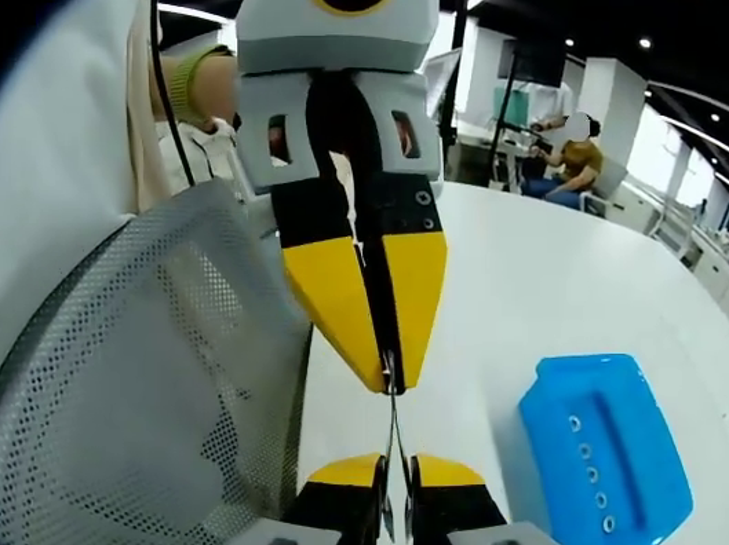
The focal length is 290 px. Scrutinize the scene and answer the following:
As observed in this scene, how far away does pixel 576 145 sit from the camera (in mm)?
1526

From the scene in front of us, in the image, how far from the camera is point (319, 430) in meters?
0.178

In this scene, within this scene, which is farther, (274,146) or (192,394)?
(192,394)

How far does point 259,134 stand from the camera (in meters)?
0.088

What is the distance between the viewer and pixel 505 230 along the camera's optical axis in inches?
18.34

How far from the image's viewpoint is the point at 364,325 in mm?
77

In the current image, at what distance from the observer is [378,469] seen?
7.9 cm

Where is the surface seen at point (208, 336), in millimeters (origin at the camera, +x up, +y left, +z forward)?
(-41, 112, 182)

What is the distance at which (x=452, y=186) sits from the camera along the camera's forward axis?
2.105 feet

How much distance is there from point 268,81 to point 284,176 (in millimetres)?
50

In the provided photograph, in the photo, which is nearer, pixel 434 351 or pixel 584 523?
pixel 584 523

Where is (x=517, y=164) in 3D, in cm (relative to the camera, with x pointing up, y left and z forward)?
(86.9, -112.6, 188.9)

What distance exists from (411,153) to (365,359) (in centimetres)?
7.3

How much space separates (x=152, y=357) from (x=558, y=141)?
2.561 metres

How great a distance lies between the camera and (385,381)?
0.077 m

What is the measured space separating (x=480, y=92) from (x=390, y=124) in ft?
14.716

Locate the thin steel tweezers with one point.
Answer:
(393, 424)

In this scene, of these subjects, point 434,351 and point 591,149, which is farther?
point 591,149
